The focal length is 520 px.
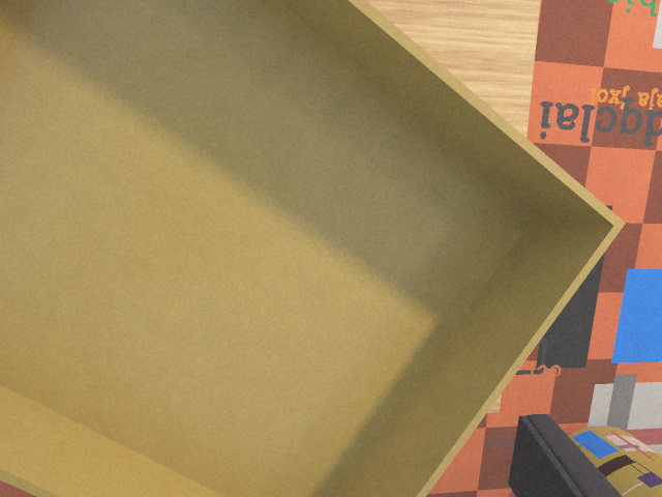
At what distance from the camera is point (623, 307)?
0.918 ft

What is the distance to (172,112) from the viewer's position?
0.663 feet

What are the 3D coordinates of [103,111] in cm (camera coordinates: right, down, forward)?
(-8.9, -5.3, 19.6)

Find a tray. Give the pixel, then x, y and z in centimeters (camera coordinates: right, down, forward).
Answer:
[192,245], at (-5.8, -0.1, 21.4)

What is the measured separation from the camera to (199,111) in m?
0.205

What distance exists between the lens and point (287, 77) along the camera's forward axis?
21.1 cm

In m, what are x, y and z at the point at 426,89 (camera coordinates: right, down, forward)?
(0.035, -0.059, 0.197)

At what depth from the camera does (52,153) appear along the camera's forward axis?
0.635 feet

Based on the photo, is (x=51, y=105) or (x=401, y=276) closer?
(x=51, y=105)

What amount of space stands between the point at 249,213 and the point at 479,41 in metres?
0.126

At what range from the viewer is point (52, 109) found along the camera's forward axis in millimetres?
191

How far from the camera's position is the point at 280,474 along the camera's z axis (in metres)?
0.245

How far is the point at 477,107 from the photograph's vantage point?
0.609 feet

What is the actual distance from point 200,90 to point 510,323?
0.160 metres

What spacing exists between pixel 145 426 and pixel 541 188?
0.197 meters

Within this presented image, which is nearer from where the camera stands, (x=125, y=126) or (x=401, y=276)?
(x=125, y=126)

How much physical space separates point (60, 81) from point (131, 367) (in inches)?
4.69
